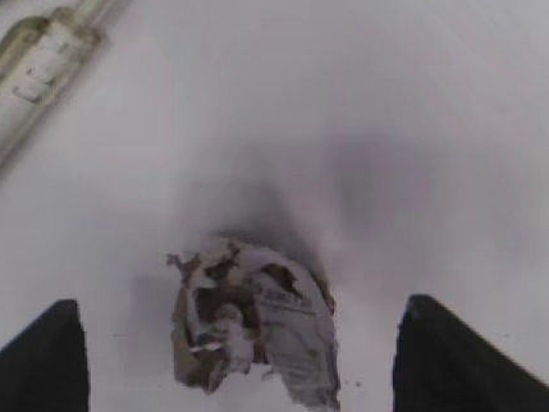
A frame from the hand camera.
the crumpled paper at (254, 330) z-depth	0.14 metres
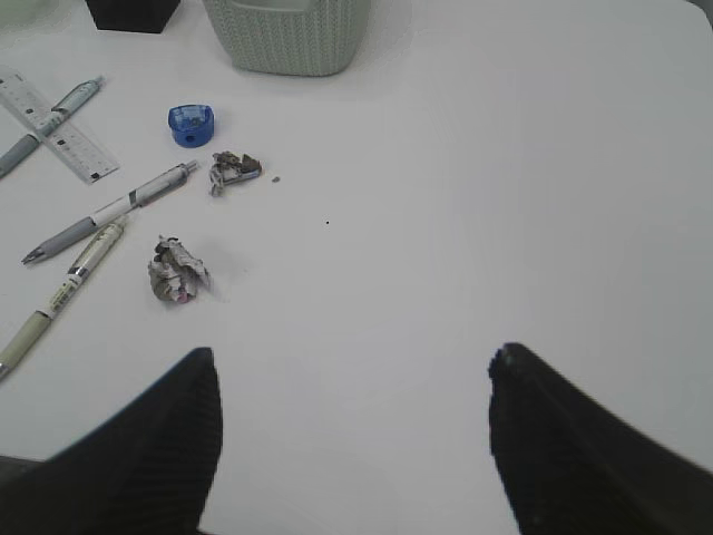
the scraps at (179, 271) z-depth	0.38 metres
